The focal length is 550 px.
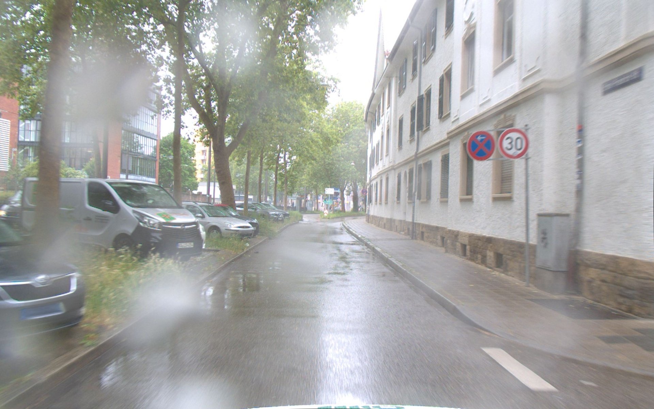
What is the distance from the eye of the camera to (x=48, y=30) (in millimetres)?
9086

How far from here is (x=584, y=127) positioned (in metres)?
9.62

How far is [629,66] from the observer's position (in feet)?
27.4

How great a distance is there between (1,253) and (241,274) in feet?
21.0

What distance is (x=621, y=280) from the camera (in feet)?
27.1

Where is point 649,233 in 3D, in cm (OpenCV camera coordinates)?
(449, 44, 780)

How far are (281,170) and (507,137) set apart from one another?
45318 mm

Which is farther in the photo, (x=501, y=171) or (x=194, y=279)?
(x=501, y=171)

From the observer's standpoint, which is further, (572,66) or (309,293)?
(572,66)

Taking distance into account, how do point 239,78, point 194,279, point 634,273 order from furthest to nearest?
point 239,78
point 194,279
point 634,273

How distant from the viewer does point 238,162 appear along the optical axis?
43.0m

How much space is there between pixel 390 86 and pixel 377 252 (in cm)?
1927

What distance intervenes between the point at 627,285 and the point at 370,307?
382 cm

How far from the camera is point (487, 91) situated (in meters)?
14.5

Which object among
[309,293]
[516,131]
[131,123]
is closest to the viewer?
[309,293]

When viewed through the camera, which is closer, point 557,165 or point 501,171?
point 557,165

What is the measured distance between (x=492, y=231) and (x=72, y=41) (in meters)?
10.1

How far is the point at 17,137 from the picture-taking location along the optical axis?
6769 cm

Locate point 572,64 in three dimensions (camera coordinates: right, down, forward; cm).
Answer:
(450, -244, 1032)

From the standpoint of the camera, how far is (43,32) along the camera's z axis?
29.6ft

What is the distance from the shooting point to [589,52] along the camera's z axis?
9673mm

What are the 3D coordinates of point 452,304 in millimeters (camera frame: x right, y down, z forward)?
(1827, 1493, 8366)

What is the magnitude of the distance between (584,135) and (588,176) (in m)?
0.69
